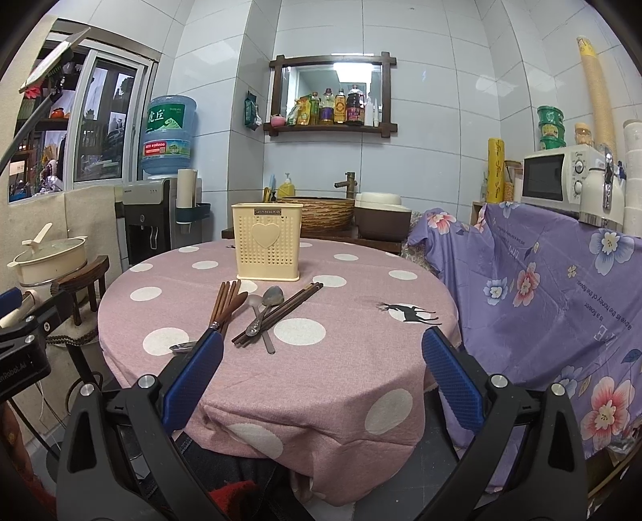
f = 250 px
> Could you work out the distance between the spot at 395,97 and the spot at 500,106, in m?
Roughly 0.711 m.
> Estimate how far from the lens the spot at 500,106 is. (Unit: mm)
Roughly 1015 mm.
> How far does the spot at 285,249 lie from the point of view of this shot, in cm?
Roughly 49.4 cm.
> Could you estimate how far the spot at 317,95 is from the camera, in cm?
Roughly 120.4 cm.
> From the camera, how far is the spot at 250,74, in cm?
Roughly 103.6 cm.
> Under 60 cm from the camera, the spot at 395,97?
Nope.
